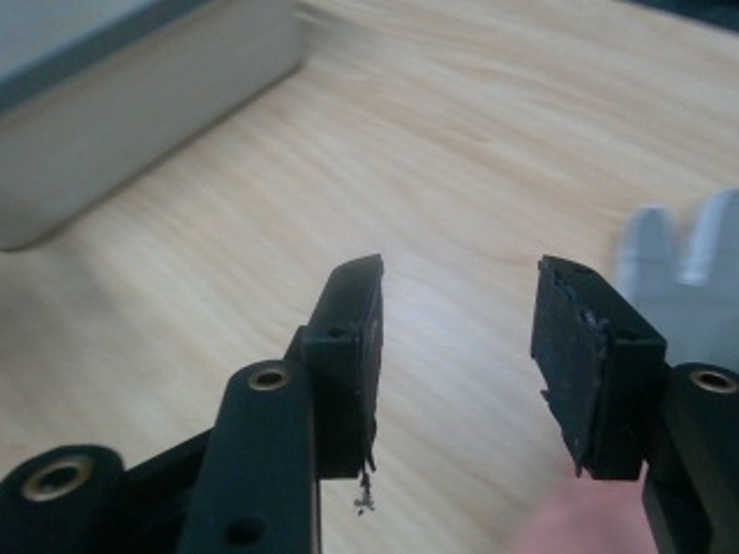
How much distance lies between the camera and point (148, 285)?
277 mm

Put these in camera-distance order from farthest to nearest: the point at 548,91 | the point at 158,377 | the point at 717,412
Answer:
the point at 548,91 > the point at 158,377 > the point at 717,412

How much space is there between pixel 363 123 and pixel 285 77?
0.086m

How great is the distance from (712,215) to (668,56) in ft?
0.558

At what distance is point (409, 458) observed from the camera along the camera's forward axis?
0.201 metres

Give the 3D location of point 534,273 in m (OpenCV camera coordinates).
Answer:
(0.082, -0.002, 0.241)

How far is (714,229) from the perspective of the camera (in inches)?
8.19

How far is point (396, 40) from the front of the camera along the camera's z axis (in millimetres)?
380

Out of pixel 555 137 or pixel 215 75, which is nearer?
pixel 555 137

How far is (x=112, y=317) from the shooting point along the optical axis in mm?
268

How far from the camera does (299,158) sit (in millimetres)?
318

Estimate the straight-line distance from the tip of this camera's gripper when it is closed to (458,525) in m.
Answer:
0.112

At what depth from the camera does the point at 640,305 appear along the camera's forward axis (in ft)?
0.615

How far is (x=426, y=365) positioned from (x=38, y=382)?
186mm

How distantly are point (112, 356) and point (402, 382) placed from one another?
0.472ft

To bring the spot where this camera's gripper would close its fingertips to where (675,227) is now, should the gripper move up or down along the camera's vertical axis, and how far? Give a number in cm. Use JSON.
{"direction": "up", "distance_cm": 3.4}

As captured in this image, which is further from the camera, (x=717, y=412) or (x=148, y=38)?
(x=148, y=38)

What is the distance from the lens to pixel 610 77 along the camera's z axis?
0.319 meters

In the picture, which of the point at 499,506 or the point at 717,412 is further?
the point at 499,506

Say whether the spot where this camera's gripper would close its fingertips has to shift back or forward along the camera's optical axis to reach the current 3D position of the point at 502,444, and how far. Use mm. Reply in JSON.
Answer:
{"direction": "forward", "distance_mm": 86}

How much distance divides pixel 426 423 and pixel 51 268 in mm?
229

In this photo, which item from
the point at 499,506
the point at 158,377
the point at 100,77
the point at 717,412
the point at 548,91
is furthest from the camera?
the point at 548,91

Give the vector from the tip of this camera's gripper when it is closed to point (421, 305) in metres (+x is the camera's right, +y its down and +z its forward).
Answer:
(0.008, 0.005, 0.130)

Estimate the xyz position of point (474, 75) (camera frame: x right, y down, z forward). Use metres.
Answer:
(0.073, -0.140, 0.342)

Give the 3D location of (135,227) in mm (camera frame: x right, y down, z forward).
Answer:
(-136, -29, 305)

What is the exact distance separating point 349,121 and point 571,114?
0.465ft

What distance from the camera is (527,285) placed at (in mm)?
238
